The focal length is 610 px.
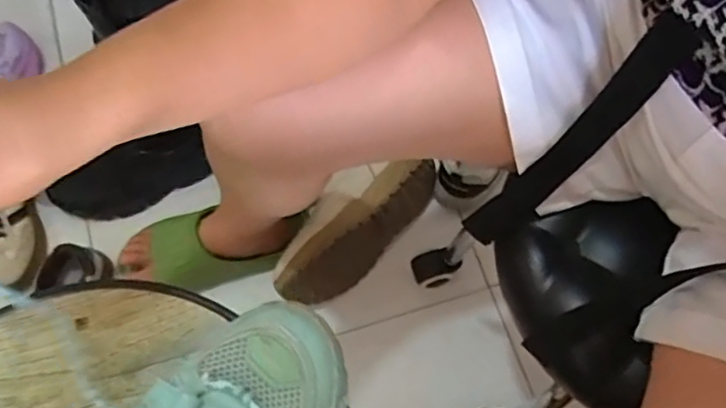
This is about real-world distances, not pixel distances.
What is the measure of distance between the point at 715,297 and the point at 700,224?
70mm

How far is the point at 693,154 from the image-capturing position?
392 millimetres

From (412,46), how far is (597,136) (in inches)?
5.87

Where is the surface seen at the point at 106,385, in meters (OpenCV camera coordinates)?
(-0.154, 0.109, 0.357)

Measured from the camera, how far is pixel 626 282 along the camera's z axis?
0.471m

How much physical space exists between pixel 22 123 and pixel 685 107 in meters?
0.374

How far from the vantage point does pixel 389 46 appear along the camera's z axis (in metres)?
0.395

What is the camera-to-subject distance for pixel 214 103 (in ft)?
1.079

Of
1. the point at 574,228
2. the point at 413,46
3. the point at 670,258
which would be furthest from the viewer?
the point at 574,228

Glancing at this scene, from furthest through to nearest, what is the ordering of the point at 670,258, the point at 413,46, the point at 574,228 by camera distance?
1. the point at 574,228
2. the point at 670,258
3. the point at 413,46

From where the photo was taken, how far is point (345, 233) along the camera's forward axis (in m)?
0.732

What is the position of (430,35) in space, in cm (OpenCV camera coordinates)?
(4.4, -10.9, 40.3)

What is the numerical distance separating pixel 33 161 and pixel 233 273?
1.760 feet

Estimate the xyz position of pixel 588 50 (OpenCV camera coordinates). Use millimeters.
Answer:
(157, -106, 432)

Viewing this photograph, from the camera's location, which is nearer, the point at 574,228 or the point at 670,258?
the point at 670,258

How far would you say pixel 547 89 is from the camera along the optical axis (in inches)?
17.26

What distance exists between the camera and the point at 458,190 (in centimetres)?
81.8

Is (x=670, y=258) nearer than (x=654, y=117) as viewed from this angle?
No

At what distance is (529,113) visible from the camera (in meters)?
0.447

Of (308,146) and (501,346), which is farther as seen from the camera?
(501,346)

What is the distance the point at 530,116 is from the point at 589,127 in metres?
0.041

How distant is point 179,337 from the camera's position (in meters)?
0.370

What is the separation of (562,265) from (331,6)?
0.278 m
